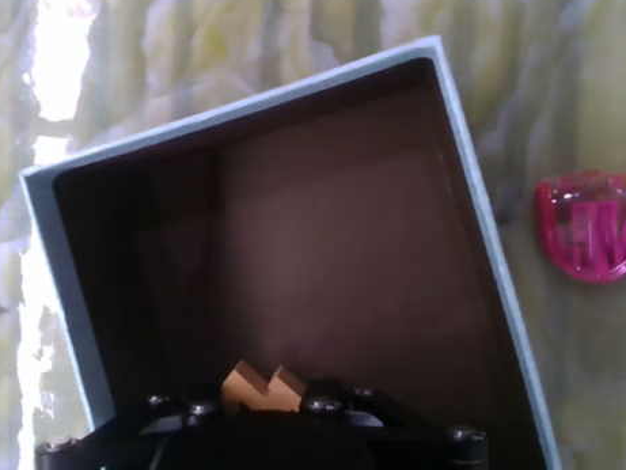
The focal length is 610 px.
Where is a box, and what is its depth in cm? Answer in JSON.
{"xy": [270, 237], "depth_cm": 26.7}
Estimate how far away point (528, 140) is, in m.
0.25
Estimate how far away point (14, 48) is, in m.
0.29
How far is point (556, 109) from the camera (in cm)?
24.3
